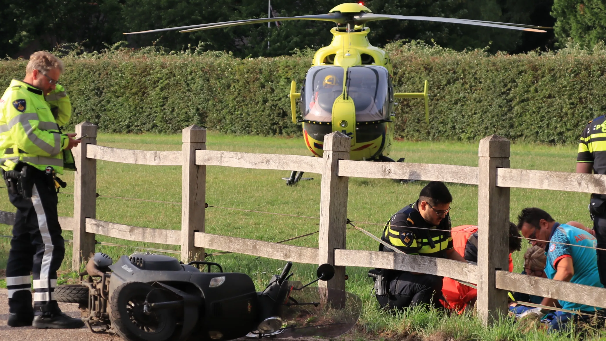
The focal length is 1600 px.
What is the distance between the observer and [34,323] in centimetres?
1150

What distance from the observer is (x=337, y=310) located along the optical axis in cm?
1177

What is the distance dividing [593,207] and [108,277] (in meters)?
3.31

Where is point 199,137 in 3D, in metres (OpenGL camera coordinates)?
(-0.90, 0.28, -13.82)

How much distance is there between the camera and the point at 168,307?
10108 millimetres

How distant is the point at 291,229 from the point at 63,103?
32.2ft

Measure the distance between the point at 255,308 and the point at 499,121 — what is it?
42524 mm

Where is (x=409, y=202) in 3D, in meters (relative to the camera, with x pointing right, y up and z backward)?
(1.76, -0.53, -26.42)

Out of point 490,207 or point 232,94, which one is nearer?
point 490,207

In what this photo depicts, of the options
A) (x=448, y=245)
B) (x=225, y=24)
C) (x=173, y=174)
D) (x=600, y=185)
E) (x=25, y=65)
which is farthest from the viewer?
(x=25, y=65)

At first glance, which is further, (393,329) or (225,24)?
(225,24)

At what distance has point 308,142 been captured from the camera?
29644mm

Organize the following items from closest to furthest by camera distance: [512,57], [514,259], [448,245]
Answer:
[448,245] → [514,259] → [512,57]

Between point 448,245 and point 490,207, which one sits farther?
point 448,245

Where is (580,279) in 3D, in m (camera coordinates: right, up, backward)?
(2.02, -0.79, -11.70)

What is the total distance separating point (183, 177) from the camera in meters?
14.0

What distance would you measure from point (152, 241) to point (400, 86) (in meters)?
40.6

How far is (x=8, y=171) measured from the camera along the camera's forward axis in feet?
38.4

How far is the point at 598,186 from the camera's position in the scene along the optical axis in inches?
392

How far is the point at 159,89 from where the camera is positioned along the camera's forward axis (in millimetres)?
63653

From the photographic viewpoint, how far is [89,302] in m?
11.2

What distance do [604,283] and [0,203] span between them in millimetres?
17039

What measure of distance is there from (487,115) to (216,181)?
70.8ft
